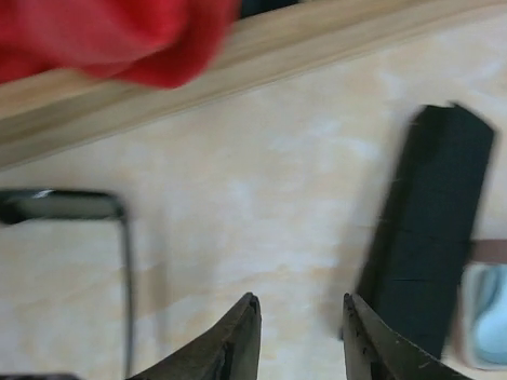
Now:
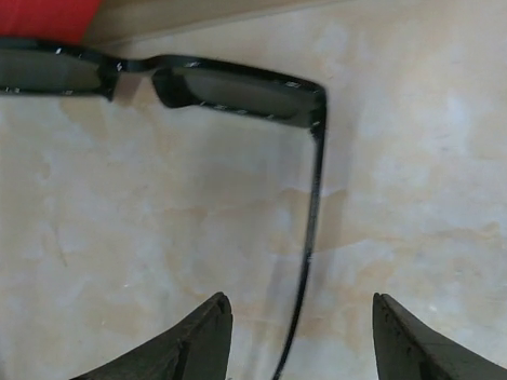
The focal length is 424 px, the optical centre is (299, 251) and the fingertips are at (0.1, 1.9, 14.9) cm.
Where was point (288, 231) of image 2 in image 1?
[122, 303]
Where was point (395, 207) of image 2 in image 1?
[207, 267]
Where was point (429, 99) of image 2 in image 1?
[216, 184]
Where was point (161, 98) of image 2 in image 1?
[0, 219]
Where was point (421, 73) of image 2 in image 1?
[206, 168]
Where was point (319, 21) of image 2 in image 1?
[121, 144]
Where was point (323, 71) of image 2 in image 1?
[132, 178]
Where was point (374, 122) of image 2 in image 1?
[179, 207]
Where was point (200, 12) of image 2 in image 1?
[22, 154]
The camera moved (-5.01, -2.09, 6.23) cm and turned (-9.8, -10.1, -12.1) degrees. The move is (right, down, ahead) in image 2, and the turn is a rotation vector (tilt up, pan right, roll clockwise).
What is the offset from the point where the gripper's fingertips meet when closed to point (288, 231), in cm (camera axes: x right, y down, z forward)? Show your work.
Match in image 1: (122, 303)
Lens distortion: small
Without the rotation = (122, 303) rotated by (9.8, 10.1, 12.1) degrees = (205, 201)
Shift in x = 205 - 288 = -83 px
Pixels from centre = 205 - 299 = -94 px
Depth = (focal length × move right - pixels from centre × move ahead) / shift = (424 × (-5.01) - (-94) × 6.23) / (-83) = (-2124.24 - (-585.62)) / (-83) = -1538.62 / (-83) = 18.5 cm
Right of the camera = (x - centre x) × depth / focal length = (288 - 299) × 18.5 / 424 = -0.5 cm
Down from the camera = (y - centre y) × depth / focal length = (231 - 251) × 18.5 / 424 = -0.9 cm
Offset = (right, down, depth) - fingertips = (-0.5, -0.9, 18.5) - (0.1, 1.9, 14.9) = (-0.6, -2.8, 3.6) cm
Between the fingers? no
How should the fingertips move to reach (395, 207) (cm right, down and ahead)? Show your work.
Match in image 1: (207, 267)
Lens distortion: small
Without the rotation = (207, 267) rotated by (9.8, 10.1, 12.1) degrees = (289, 183)
Shift in x = 289 - 395 = -106 px
Pixels from centre = 289 - 299 = -10 px
Depth = (focal length × move right - pixels from centre × move ahead) / shift = (424 × (-5.01) - (-10) × 6.23) / (-106) = (-2124.24 - (-62.3)) / (-106) = -2061.94 / (-106) = 19.5 cm
Right of the camera = (x - centre x) × depth / focal length = (395 - 299) × 19.5 / 424 = 4.4 cm
Down from the camera = (y - centre y) × depth / focal length = (207 - 251) × 19.5 / 424 = -2.0 cm
Offset = (right, down, depth) - fingertips = (4.4, -2.0, 19.5) - (0.1, 1.9, 14.9) = (4.3, -3.9, 4.6) cm
Between the fingers? no
